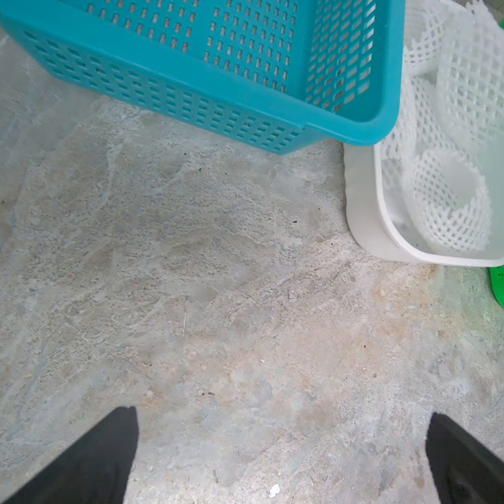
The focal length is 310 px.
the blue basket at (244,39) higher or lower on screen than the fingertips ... higher
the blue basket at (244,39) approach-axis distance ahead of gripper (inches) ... 10.4
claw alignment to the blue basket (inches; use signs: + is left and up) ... 1.5, 4.4
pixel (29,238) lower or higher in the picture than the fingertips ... higher
